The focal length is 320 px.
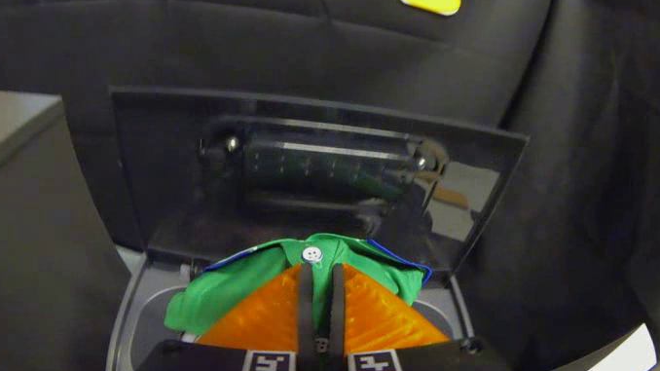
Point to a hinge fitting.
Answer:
(424, 162)

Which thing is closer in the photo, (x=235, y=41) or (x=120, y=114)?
(x=120, y=114)

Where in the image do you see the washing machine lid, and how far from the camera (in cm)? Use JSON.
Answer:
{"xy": [164, 164], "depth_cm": 26.2}

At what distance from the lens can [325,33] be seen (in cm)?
61.5

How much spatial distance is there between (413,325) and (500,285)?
105.2 cm

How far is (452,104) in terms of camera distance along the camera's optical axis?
801 mm

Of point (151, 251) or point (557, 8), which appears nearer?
point (151, 251)

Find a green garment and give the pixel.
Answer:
[241, 278]

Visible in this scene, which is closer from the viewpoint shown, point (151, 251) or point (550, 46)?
point (151, 251)

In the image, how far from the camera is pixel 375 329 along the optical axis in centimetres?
9.8

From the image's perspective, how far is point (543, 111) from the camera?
74.3cm

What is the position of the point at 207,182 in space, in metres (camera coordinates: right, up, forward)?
(-0.112, 0.000, 0.279)

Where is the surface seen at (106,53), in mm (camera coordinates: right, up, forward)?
(-513, 319, 533)

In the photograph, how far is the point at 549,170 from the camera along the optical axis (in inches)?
29.91

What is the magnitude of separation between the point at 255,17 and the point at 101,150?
1.858 feet

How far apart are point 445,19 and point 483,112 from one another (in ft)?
1.12

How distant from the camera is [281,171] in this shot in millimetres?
277

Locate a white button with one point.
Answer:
[311, 252]

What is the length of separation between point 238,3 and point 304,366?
0.69m

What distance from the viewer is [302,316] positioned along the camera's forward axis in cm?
10.6

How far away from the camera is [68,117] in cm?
60.7
